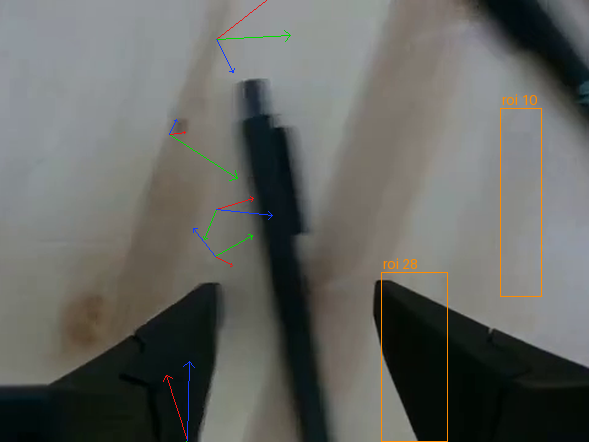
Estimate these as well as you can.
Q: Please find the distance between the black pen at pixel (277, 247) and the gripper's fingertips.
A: Roughly 0.014 metres.
